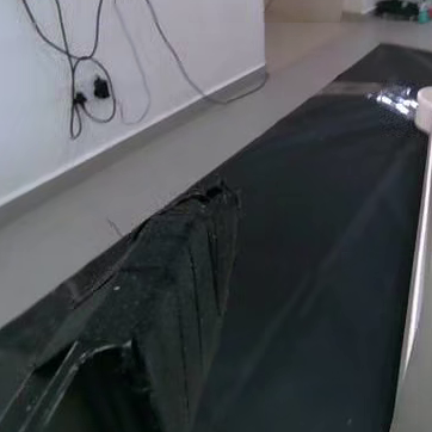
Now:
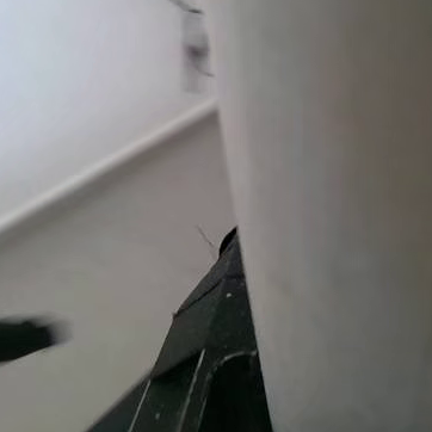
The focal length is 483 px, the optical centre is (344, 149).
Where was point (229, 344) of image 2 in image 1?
on the gripper
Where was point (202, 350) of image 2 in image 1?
on the gripper
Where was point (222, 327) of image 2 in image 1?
on the gripper
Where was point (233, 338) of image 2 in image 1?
on the gripper
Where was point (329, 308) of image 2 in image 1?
out of view
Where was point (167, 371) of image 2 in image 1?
on the gripper
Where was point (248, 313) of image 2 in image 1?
on the gripper
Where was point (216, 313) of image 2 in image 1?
on the gripper
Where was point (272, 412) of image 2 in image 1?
out of view
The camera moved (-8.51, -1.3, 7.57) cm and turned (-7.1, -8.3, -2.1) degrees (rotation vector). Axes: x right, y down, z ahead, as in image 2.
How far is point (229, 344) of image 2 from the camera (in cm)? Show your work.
Same point in image 1: it moves with the camera, so can't triangulate
Depth by eye ~ 6.4 cm
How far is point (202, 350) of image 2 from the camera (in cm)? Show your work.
Same point in image 1: it moves with the camera, so can't triangulate
Depth by eye ~ 6.3 cm
